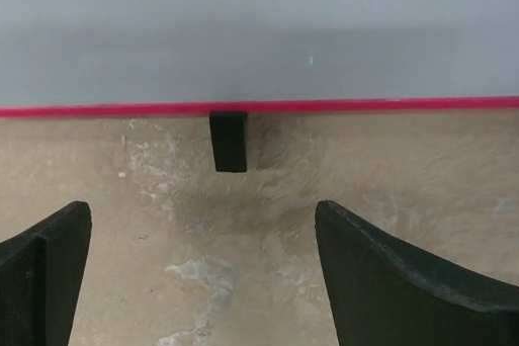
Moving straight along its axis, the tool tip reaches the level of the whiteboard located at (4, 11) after 2 inches.
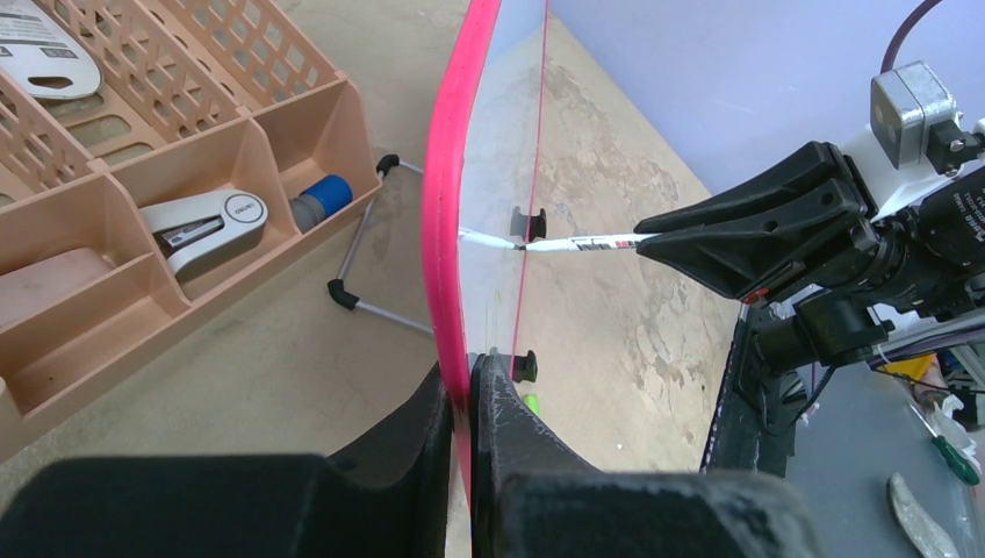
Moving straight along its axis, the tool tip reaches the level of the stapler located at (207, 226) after 5 inches.
